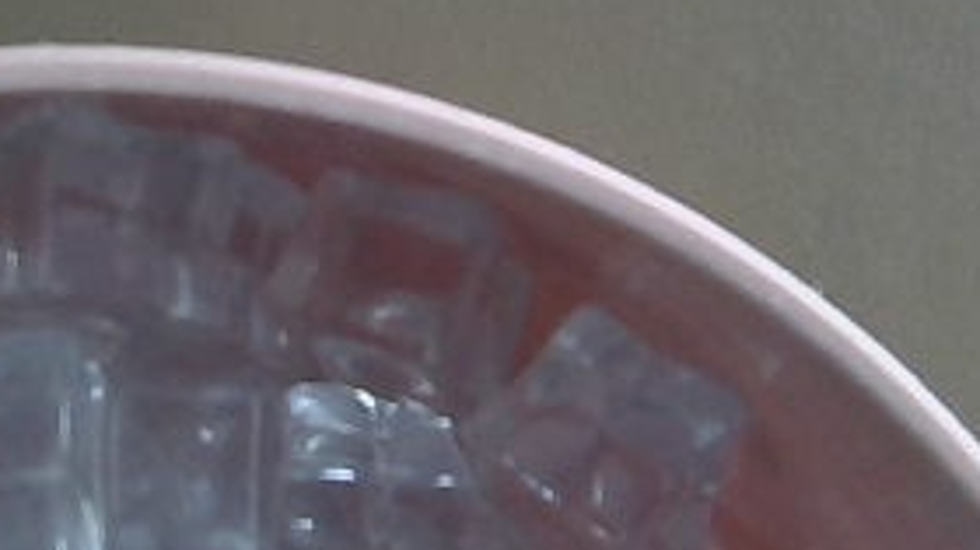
<question>Camera-to-ice located at [397, 296] range?</question>
<answer>Approximately 18.0 centimetres</answer>
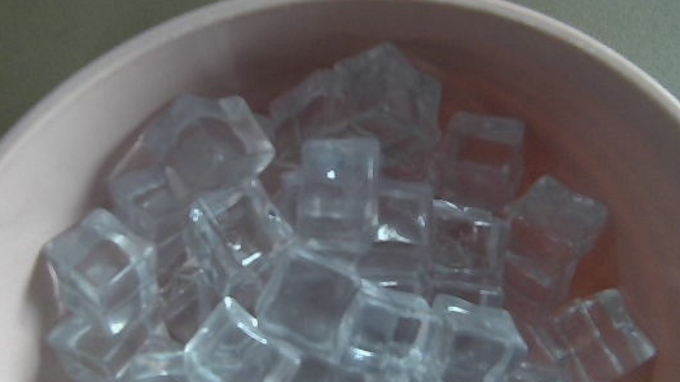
<question>Camera-to-ice located at [104, 267] range?</question>
<answer>Approximately 16.2 centimetres</answer>
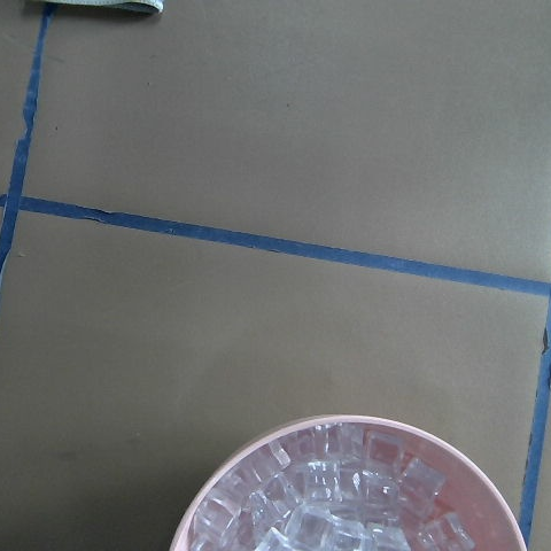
<question>Camera-to-ice located at [421, 482] range?</question>
<answer>Approximately 33.2 centimetres</answer>
